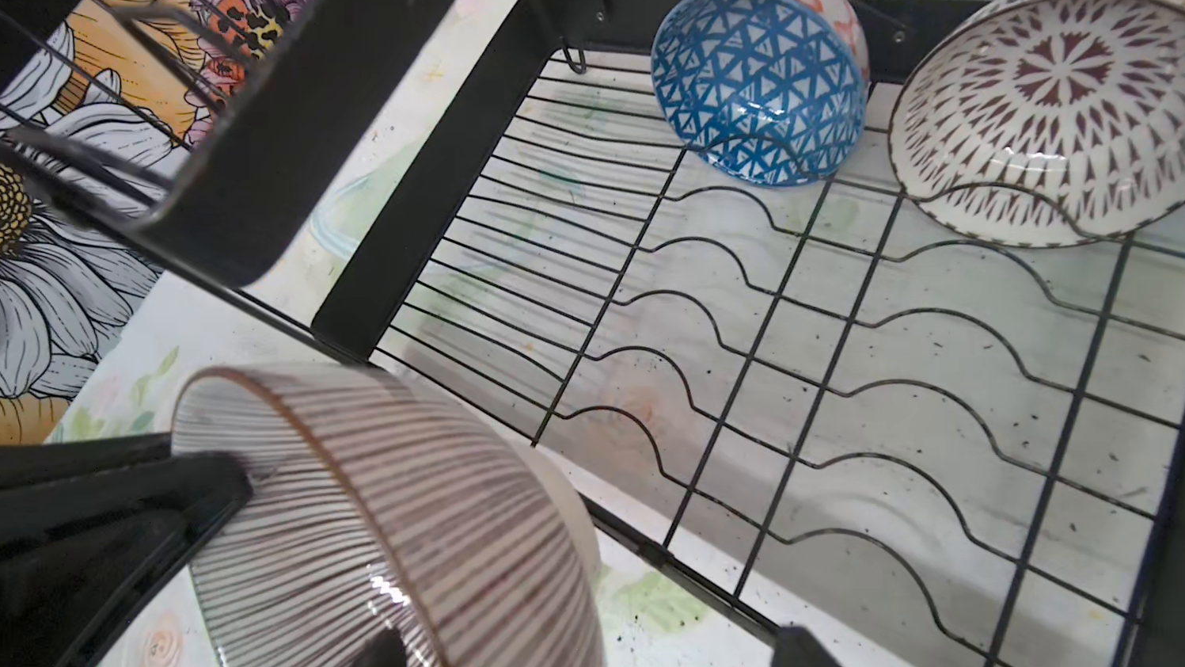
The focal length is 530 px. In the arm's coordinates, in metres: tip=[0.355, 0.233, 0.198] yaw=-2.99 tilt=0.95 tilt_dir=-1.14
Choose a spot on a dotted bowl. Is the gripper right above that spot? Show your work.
Dotted bowl: at (1063, 106)
Going straight down, the gripper lands at: (731, 631)
Offset right in the picture ≈ 0.180 m
Offset up in the picture ≈ 0.204 m
Picture right, in the arm's axes = (cos(yaw), sin(yaw)) = (cos(-2.99), sin(-2.99)) = (-0.989, -0.151)
Picture up, in the arm's axes = (-sin(yaw), cos(yaw)) = (0.151, -0.989)
Move = offset right × picture right + offset up × picture up = 0.180 × (-0.989, -0.151) + 0.204 × (0.151, -0.989) = (-0.147, -0.229) m
New position = tip + move = (0.355, 0.233) + (-0.147, -0.229) = (0.208, 0.004) m
Distance to move = √((-0.147)² + (-0.229)²) = 0.272 m
Lined up (within 0.02 m)? 0.272 ≥ 0.02, so no
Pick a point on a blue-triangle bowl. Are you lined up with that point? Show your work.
Blue-triangle bowl: at (758, 89)
Going straight down, the gripper lands at: (731, 631)
Offset right in the picture ≈ 0.054 m
Offset up in the picture ≈ 0.274 m
Picture right, in the arm's axes = (cos(yaw), sin(yaw)) = (cos(-2.99), sin(-2.99)) = (-0.989, -0.151)
Picture up, in the arm's axes = (-sin(yaw), cos(yaw)) = (0.151, -0.989)
Move = offset right × picture right + offset up × picture up = 0.054 × (-0.989, -0.151) + 0.274 × (0.151, -0.989) = (-0.012, -0.279) m
New position = tip + move = (0.355, 0.233) + (-0.012, -0.279) = (0.343, -0.046) m
Distance to move = √((-0.012)² + (-0.279)²) = 0.279 m
Lined up (within 0.02 m)? 0.279 ≥ 0.02, so no
